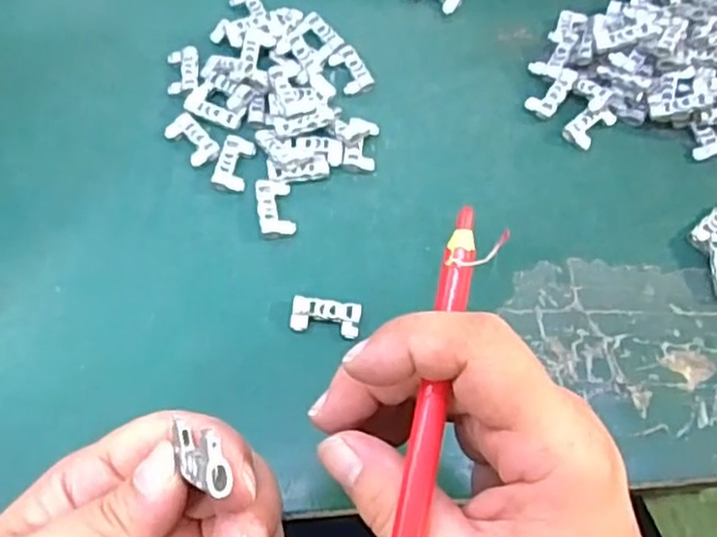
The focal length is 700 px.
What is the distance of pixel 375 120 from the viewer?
1.211 feet

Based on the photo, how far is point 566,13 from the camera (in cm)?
41.1

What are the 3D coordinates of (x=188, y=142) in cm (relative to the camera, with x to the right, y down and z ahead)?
(-8.7, -6.4, 35.5)

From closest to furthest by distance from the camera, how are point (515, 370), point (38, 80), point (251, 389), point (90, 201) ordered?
point (515, 370) < point (251, 389) < point (90, 201) < point (38, 80)

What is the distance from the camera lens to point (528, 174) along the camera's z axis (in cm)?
35.9

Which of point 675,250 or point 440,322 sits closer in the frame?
point 440,322

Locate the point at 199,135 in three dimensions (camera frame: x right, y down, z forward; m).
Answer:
(-0.081, -0.068, 0.354)

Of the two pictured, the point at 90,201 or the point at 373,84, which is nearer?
the point at 90,201

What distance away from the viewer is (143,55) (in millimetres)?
384

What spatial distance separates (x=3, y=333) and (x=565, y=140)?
288mm

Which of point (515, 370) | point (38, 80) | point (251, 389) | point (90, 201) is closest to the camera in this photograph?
point (515, 370)

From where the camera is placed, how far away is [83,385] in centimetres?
29.6

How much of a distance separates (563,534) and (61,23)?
1.225 ft

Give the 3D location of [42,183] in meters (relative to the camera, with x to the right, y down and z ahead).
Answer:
(-0.156, -0.042, 0.342)

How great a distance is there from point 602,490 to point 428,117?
238 millimetres

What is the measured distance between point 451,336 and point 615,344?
0.165 meters

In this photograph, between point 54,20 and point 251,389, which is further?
point 54,20

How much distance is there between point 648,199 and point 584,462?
21.7 cm

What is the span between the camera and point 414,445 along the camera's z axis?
191 mm

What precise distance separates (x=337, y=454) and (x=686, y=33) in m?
0.311

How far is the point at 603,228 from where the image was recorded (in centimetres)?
34.6

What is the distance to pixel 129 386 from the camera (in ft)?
0.972

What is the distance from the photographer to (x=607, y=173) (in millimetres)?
363
